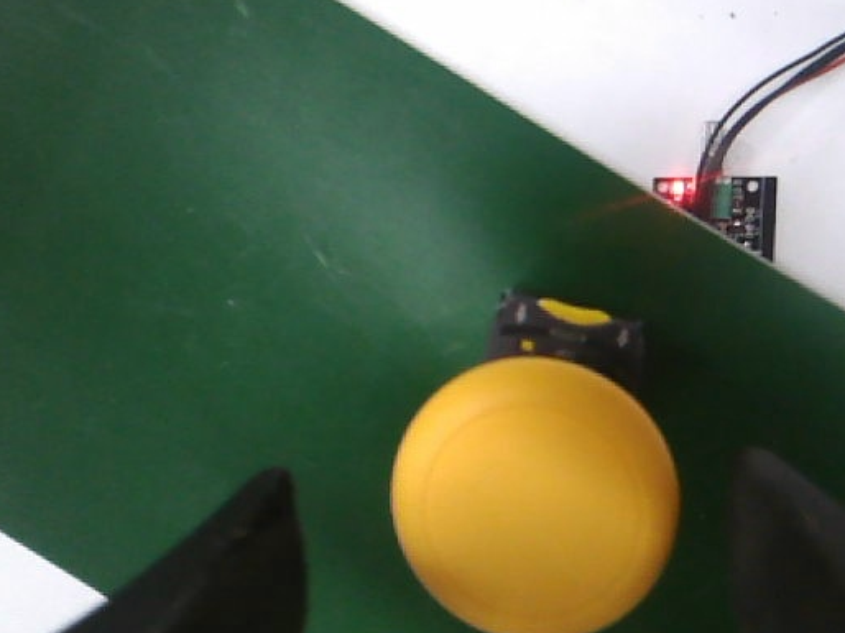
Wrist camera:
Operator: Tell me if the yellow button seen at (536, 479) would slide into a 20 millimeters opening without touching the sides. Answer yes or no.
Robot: no
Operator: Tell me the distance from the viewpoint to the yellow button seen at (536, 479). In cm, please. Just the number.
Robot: 11.5
